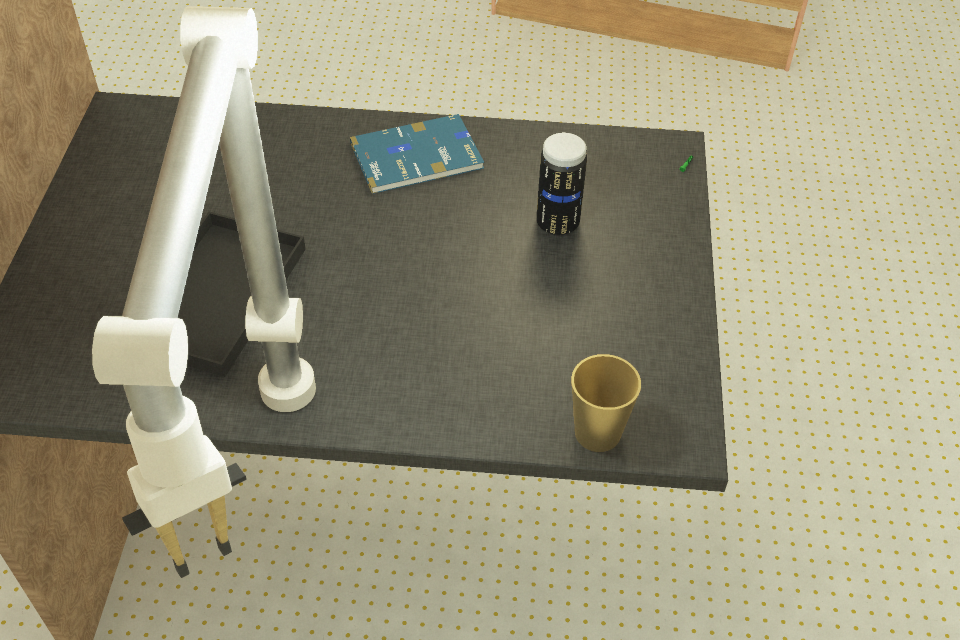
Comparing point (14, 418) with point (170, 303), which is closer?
point (170, 303)

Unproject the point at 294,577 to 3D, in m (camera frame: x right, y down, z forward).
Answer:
(-0.354, 0.491, 2.128)

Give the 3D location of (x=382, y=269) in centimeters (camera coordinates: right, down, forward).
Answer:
(-14.1, -7.3, 161.2)

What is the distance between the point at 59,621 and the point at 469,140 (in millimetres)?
1058

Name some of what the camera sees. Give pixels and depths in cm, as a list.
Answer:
- book (416, 153): 175.8 cm

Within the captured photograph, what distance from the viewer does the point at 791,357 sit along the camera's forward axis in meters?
2.496

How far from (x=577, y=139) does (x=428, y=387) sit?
1.357 feet

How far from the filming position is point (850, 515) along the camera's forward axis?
2234mm

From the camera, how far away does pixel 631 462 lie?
1.402 metres

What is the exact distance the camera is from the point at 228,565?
214.2 centimetres

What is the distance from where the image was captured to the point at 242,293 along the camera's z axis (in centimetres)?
157.4

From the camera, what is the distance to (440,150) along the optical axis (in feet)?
5.784

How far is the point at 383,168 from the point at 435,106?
4.479ft

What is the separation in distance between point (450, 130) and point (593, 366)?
0.580 m

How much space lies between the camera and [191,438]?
0.929 meters

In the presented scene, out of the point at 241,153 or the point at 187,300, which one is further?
the point at 187,300

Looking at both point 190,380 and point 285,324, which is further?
point 190,380

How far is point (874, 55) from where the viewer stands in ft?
10.607
